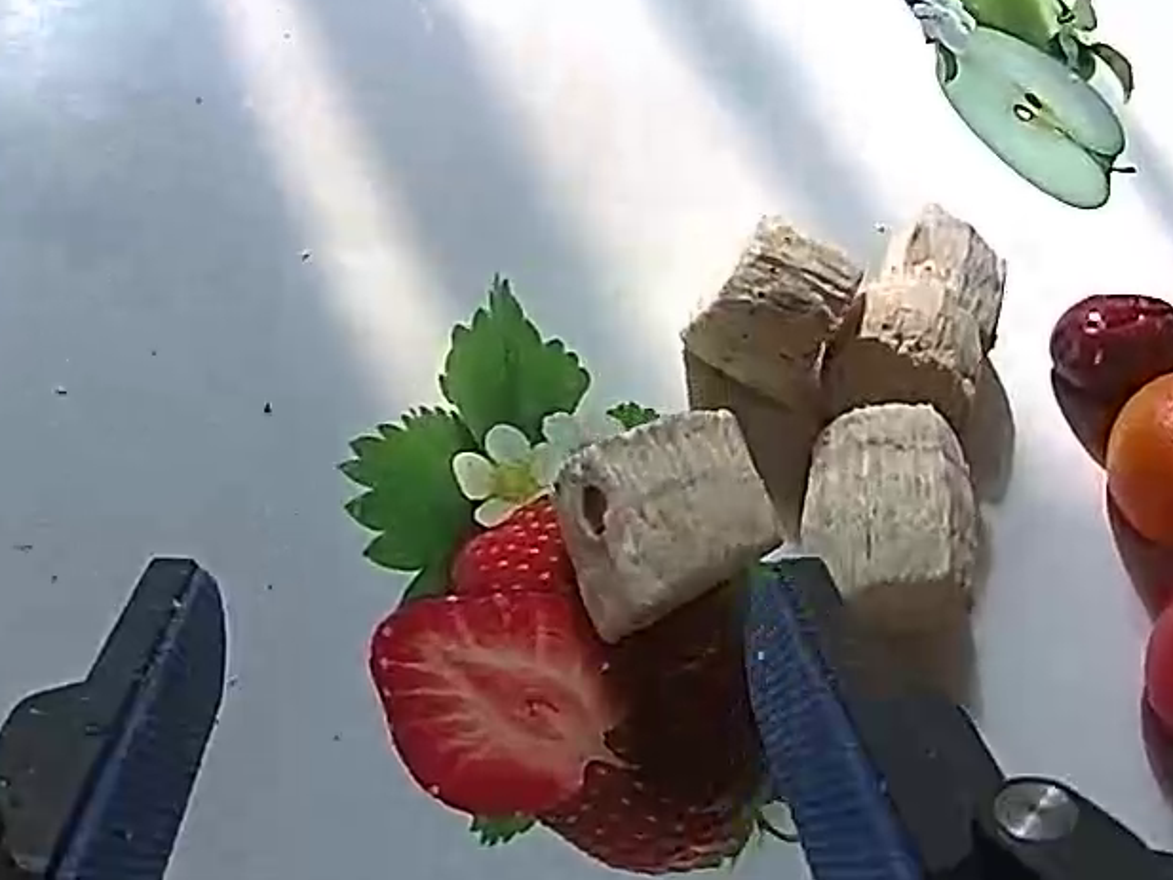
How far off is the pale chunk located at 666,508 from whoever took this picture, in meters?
0.149
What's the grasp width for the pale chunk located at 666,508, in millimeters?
27
